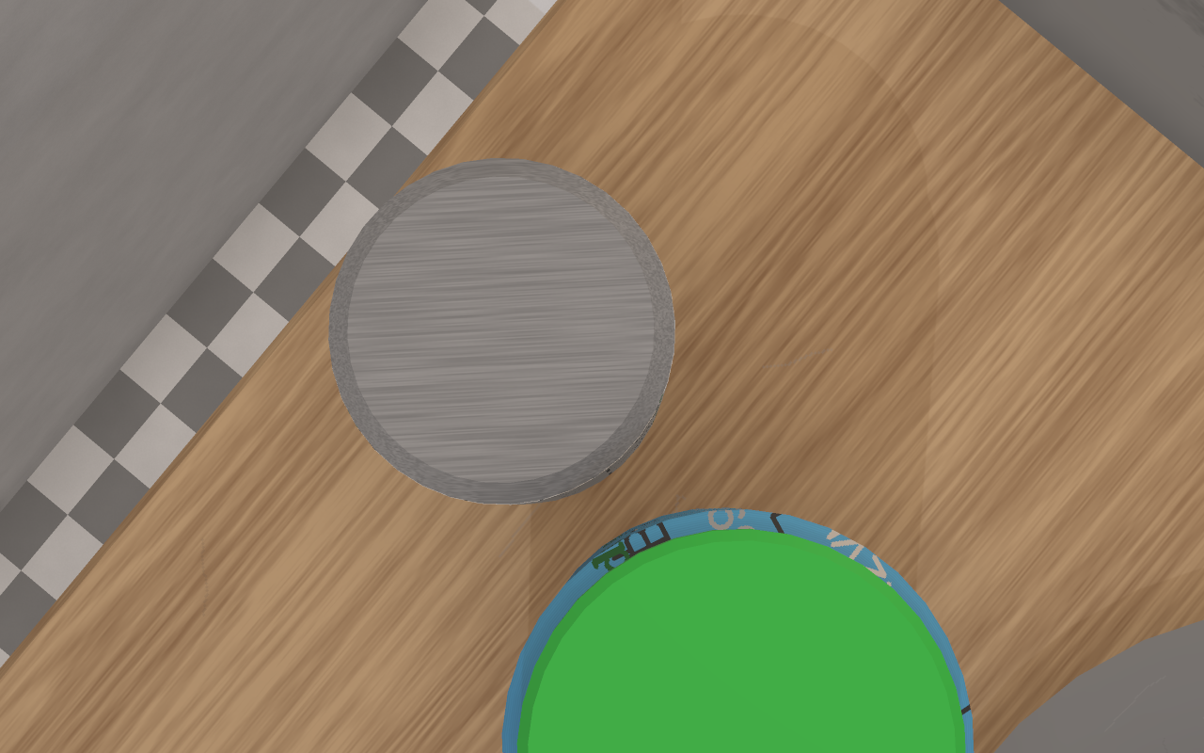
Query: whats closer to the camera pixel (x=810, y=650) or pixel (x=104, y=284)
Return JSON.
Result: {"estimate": "pixel (x=810, y=650)"}
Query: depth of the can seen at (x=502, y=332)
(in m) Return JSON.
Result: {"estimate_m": 0.560}
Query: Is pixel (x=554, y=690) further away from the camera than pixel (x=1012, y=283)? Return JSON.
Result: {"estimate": false}
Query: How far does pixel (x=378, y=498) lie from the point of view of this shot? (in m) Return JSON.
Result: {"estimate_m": 0.681}
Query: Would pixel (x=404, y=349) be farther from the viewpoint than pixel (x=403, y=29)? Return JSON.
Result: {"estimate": false}
